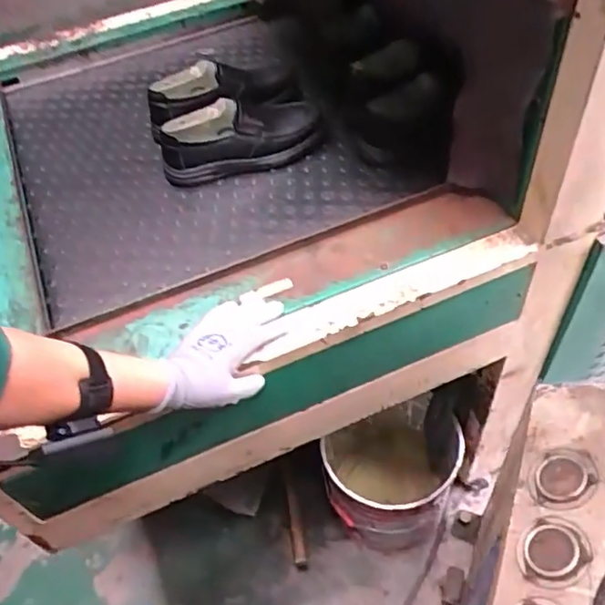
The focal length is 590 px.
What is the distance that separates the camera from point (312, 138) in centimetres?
97.0

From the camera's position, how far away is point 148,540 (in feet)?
4.994

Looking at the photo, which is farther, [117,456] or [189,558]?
[189,558]

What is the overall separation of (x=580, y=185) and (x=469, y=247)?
0.153 meters

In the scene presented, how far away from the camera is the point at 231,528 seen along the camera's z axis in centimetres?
152.5

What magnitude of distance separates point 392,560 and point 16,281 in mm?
1087

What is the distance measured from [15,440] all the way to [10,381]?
0.839ft

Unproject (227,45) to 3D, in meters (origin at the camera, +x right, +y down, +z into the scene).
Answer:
(-0.169, -0.580, 1.324)

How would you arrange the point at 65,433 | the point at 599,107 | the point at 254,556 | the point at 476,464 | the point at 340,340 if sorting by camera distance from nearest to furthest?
the point at 65,433 → the point at 599,107 → the point at 340,340 → the point at 476,464 → the point at 254,556

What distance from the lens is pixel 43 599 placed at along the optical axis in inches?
58.16

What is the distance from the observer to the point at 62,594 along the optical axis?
1.496 m

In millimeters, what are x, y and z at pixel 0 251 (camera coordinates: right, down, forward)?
(-455, -76, 885)

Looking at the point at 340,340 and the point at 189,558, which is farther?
the point at 189,558

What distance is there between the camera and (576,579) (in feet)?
2.316

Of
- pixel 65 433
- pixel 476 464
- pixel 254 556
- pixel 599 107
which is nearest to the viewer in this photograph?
pixel 65 433

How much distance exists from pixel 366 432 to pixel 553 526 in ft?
2.705

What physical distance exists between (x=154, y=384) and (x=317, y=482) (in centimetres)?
105.4

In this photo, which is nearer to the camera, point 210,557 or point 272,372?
point 272,372

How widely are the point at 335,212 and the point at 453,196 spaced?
0.601 feet

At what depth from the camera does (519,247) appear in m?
0.781

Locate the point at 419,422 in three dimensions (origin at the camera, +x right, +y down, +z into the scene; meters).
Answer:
(0.301, 0.308, 1.510)

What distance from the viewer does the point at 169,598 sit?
1447mm

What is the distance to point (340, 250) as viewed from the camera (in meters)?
0.812
